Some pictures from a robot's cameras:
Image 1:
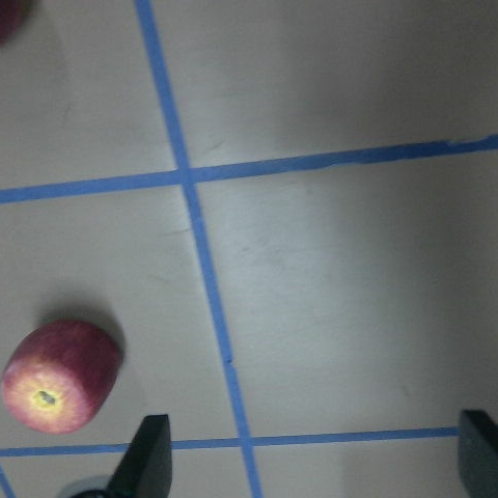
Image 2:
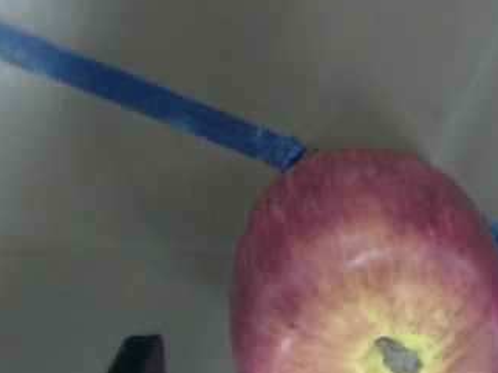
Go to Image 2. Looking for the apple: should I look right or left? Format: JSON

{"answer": "right"}

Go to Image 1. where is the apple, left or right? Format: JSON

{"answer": "left"}

